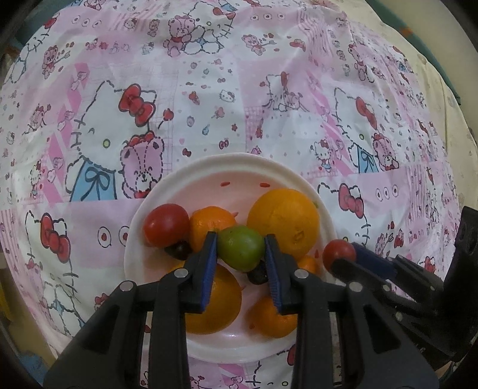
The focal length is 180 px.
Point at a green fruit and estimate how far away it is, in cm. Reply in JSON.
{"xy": [241, 247], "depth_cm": 10.5}
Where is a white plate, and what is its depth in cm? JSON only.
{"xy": [228, 181], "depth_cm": 16.5}
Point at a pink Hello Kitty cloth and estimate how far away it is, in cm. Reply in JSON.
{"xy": [118, 93], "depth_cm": 14.6}
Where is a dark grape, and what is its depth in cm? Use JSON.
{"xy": [179, 250], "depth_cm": 13.4}
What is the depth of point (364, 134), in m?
0.22
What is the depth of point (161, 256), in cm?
14.0
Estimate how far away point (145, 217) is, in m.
0.13
